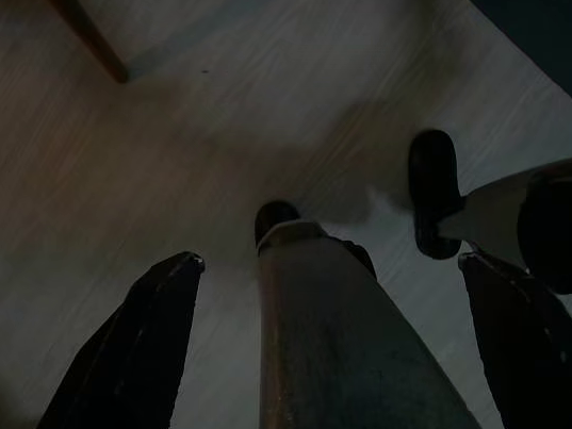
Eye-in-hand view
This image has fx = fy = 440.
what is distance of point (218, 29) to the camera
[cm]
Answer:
56.8 centimetres from the camera.
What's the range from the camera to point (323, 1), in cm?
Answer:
Estimated at 57.3 centimetres.
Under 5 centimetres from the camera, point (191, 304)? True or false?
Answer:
false
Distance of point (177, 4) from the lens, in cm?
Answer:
Its depth is about 56.1 centimetres.
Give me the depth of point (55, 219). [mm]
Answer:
About 592 millimetres.
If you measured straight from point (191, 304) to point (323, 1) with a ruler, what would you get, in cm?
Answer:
Estimated: 55.8 centimetres.
